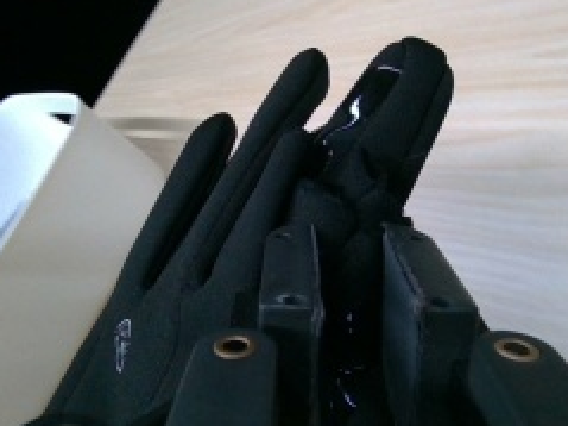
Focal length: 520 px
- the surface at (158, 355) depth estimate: 11.1 cm
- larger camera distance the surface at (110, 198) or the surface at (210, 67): The surface at (210, 67)
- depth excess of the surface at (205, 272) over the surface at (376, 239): 2.3 cm
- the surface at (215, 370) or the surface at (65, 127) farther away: The surface at (65, 127)
